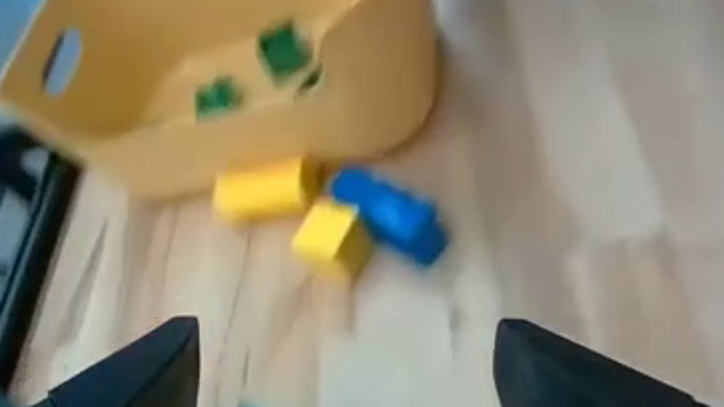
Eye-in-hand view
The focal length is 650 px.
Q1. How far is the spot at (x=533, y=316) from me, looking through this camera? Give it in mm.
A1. 315

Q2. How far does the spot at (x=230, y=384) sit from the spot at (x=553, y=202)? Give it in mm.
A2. 199

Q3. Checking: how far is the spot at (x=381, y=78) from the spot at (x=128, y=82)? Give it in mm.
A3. 253

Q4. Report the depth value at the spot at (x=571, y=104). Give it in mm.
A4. 383

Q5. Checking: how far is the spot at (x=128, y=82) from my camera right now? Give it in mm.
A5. 511

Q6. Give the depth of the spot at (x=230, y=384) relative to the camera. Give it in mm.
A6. 349

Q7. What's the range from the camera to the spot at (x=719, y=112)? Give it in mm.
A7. 346

